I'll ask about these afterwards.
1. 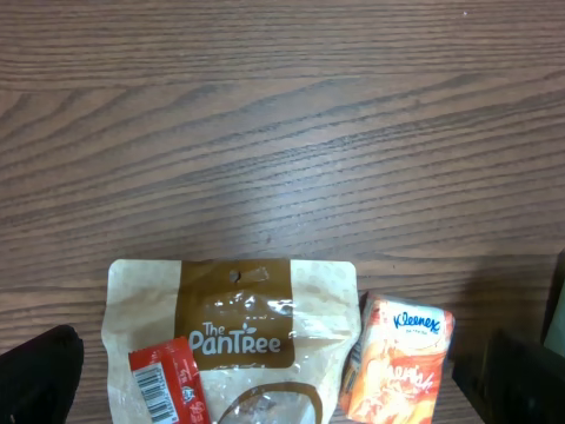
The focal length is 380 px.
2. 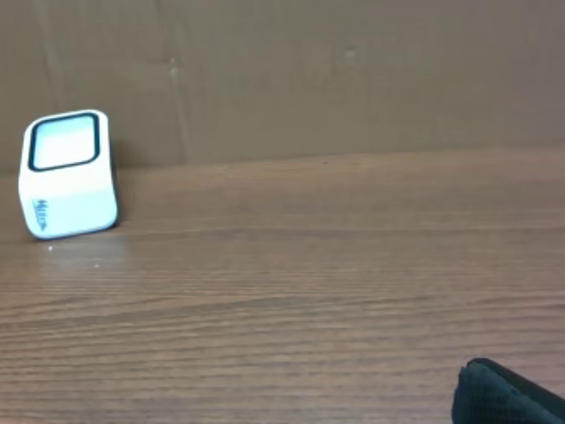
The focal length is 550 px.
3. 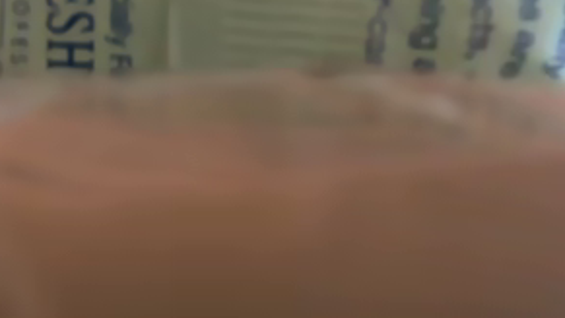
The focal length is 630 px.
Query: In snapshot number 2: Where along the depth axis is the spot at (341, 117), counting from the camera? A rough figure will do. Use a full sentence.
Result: The estimated depth of the spot at (341, 117) from the camera is 626 mm.
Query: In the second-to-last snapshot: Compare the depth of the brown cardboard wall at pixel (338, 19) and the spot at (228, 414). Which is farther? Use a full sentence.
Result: Of the brown cardboard wall at pixel (338, 19) and the spot at (228, 414), the more remote from the camera is the brown cardboard wall at pixel (338, 19).
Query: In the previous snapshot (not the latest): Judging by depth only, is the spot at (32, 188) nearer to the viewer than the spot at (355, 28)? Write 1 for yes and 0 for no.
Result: 1
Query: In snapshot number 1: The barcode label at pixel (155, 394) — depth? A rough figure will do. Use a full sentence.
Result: Relative to the camera, the barcode label at pixel (155, 394) sits at a depth of 202 mm.
